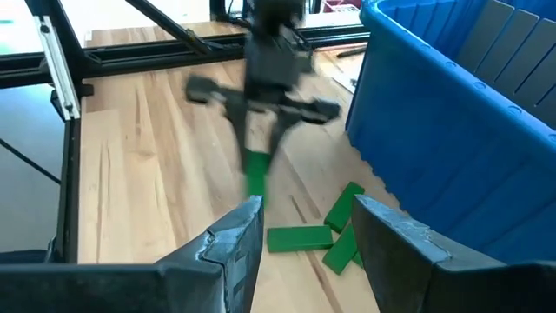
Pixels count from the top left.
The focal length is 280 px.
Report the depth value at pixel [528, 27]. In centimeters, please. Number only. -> 36.2
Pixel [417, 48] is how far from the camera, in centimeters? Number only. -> 24.6
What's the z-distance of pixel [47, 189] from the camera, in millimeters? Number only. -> 350
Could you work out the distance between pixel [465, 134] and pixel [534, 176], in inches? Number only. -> 2.3
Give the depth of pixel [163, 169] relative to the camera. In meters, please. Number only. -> 0.379
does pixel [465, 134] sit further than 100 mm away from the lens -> Yes
